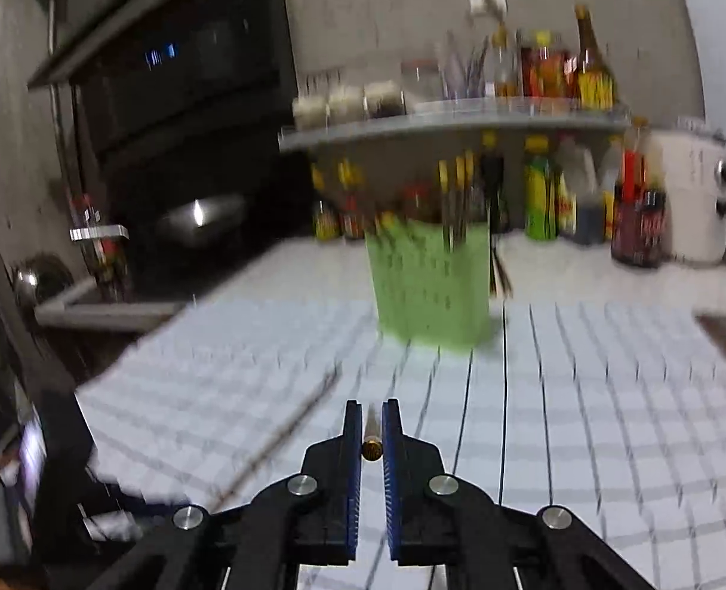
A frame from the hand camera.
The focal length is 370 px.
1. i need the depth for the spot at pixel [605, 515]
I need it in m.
Approximately 0.188 m.
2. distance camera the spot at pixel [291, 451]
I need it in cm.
The depth is 31.4 cm.
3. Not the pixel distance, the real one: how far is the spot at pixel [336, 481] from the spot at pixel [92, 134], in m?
My estimate is 1.603 m.
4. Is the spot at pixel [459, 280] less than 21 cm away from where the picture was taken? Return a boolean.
false
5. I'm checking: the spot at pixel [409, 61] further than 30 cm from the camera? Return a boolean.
true
